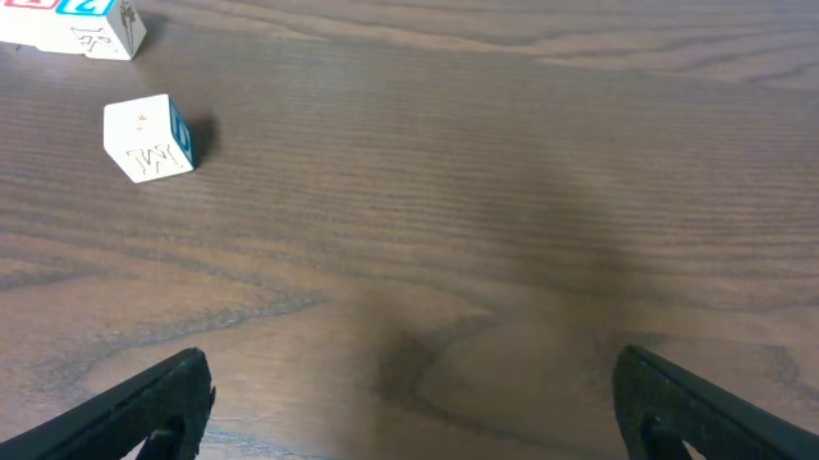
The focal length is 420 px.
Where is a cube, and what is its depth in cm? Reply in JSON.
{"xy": [146, 134], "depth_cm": 19.6}
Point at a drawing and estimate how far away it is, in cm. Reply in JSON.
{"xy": [92, 37], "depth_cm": 24.6}
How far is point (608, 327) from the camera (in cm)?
18.9
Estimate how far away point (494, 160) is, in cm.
23.3
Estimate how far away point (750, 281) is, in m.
0.20
